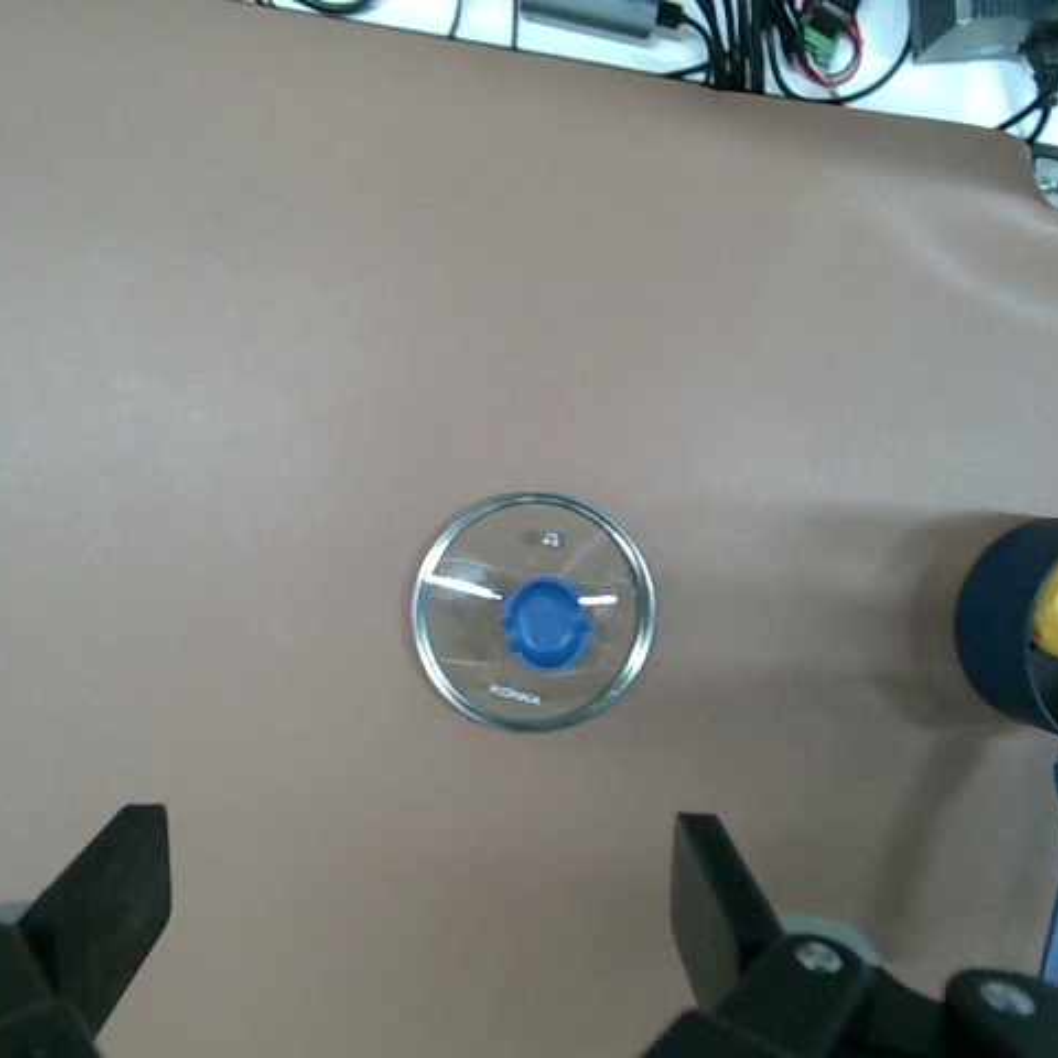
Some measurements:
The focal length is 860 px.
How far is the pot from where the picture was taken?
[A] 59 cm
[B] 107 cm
[A] 59 cm
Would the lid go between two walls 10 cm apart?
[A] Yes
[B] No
[B] No
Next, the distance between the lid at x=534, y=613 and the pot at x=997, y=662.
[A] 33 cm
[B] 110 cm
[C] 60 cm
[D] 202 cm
[A] 33 cm
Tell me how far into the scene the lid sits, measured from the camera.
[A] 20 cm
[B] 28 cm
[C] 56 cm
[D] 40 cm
[C] 56 cm
